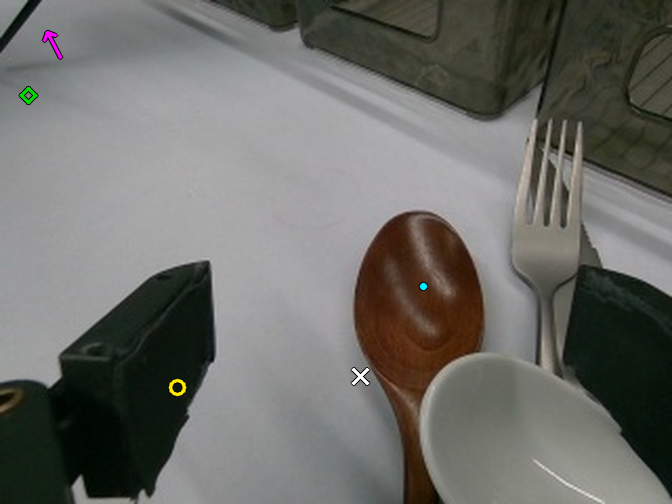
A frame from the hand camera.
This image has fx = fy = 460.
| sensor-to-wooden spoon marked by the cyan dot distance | 14 cm |
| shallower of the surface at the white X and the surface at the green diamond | The surface at the white X |
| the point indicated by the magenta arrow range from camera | 36 cm |
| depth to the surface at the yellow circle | 7 cm |
